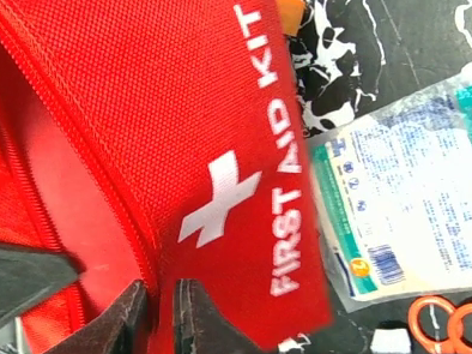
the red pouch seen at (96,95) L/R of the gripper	left
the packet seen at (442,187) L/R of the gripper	right
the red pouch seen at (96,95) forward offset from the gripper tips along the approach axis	2.5 cm
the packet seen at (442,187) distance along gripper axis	6.9 cm
